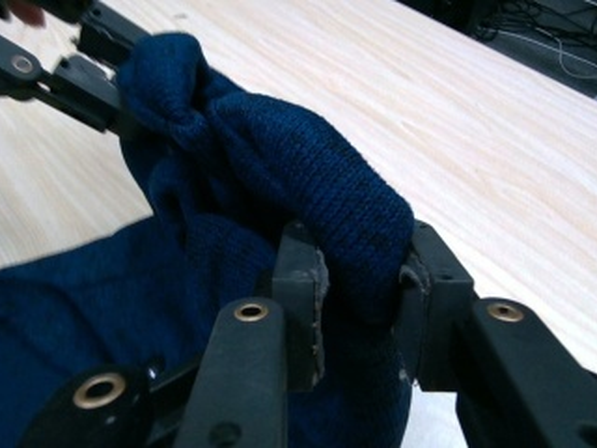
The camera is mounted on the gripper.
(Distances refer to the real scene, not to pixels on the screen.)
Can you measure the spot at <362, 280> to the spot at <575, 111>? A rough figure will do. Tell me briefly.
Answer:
I'd say 38 cm.
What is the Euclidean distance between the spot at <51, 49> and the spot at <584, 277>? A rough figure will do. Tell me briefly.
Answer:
Around 48 cm, point to point.
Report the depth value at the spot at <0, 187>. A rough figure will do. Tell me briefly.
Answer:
Somewhere near 29 cm.
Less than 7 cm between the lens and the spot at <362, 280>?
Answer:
no
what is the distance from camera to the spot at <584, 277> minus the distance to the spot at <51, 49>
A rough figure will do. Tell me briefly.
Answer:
Around -14 cm, I think.
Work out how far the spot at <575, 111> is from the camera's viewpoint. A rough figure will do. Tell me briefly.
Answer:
The depth is 36 cm.
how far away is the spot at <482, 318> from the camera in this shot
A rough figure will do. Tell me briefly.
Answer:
About 7 cm from the camera.
